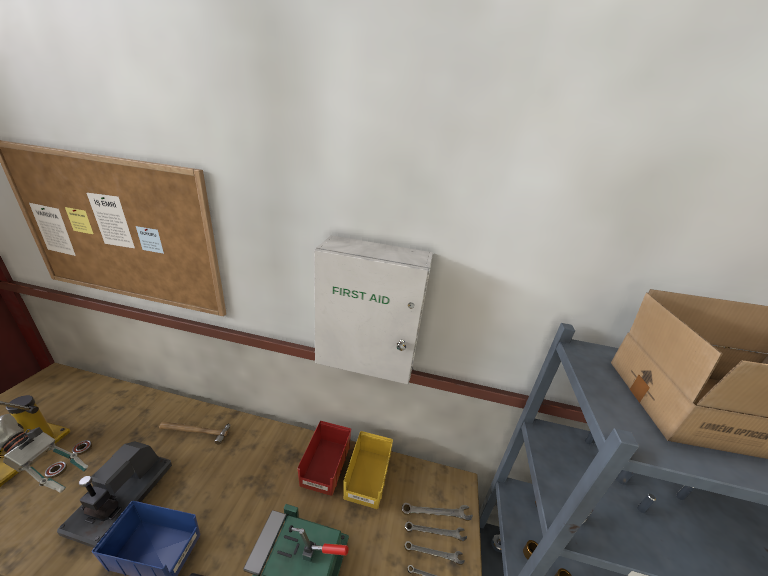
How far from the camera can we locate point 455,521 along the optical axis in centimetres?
124.6

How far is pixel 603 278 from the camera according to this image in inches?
38.76

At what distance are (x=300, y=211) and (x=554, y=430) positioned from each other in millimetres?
1218

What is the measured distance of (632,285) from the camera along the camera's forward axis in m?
0.975

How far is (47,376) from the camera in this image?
5.476ft

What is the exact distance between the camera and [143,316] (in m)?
1.469

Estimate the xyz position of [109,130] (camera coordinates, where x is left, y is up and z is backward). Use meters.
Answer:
(0.963, 0.553, -1.119)

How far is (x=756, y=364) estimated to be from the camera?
0.588 m

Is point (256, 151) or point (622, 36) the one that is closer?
point (622, 36)

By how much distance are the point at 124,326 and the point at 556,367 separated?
1932 millimetres

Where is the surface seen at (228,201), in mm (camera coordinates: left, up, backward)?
(558, 310, -1143)

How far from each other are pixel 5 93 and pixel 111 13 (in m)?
0.591

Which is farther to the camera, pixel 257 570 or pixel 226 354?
pixel 226 354

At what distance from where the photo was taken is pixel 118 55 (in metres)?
0.997

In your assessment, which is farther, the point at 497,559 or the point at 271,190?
the point at 497,559

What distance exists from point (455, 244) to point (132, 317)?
1.503 meters

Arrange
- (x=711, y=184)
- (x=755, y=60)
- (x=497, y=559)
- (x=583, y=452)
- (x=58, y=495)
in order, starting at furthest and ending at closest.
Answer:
(x=497, y=559)
(x=58, y=495)
(x=583, y=452)
(x=711, y=184)
(x=755, y=60)

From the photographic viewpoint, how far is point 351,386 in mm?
1425

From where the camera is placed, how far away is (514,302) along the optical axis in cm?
108.2

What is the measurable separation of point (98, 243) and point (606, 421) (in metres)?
1.899

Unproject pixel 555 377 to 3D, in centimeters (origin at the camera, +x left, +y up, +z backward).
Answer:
(-63.4, -33.1, -117.9)

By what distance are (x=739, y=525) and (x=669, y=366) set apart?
68.2cm

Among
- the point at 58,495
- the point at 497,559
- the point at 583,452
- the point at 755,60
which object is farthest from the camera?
the point at 497,559
